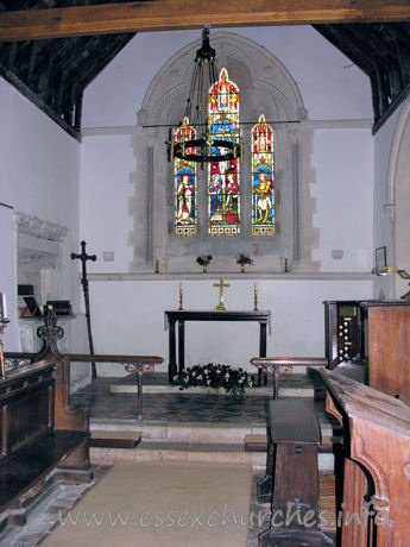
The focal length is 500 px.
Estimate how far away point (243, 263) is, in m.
7.797
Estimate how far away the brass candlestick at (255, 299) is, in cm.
749.2
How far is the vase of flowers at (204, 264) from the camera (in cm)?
794.1
